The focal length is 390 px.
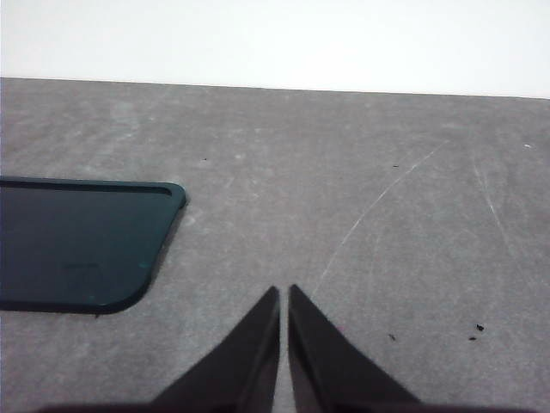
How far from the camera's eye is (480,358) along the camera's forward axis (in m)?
0.24

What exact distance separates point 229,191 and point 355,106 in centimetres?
32.8

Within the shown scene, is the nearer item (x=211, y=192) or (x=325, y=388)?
(x=325, y=388)

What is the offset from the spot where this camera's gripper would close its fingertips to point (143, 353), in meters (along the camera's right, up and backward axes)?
(-0.085, -0.060, -0.114)

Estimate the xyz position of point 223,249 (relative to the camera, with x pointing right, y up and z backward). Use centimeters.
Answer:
(-4.9, -3.7, -32.1)

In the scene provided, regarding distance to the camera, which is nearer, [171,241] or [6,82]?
[171,241]

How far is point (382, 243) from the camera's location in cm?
33.6

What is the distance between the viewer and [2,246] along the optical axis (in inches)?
12.22

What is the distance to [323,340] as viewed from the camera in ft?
0.28

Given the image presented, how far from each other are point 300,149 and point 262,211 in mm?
148

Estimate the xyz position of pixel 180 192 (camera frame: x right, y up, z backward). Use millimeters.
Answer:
(-100, 13, -380)

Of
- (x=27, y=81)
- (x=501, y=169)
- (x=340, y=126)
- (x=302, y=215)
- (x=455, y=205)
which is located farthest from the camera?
(x=27, y=81)

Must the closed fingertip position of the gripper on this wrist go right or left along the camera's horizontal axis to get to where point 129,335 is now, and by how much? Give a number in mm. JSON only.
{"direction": "left", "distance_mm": 98}

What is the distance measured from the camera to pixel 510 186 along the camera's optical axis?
1.403 ft

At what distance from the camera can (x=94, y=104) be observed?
0.59 metres

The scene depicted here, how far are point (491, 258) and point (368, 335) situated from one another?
0.14 meters

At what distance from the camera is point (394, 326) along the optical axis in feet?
0.85

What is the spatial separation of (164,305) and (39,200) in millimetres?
191

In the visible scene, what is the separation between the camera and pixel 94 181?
397 mm

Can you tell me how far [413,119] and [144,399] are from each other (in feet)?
1.72

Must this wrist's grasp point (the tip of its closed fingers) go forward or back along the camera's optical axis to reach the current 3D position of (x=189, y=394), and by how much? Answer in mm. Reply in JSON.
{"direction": "back", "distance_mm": 54}

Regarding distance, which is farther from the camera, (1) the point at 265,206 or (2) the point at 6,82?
(2) the point at 6,82

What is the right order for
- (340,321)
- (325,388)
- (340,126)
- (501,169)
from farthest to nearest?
1. (340,126)
2. (501,169)
3. (340,321)
4. (325,388)

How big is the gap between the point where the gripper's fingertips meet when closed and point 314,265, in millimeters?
187

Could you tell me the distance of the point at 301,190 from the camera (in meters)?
0.41

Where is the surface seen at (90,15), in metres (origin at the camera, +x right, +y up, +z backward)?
(-0.312, 0.311, -0.635)

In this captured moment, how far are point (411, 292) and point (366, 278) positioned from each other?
34 millimetres
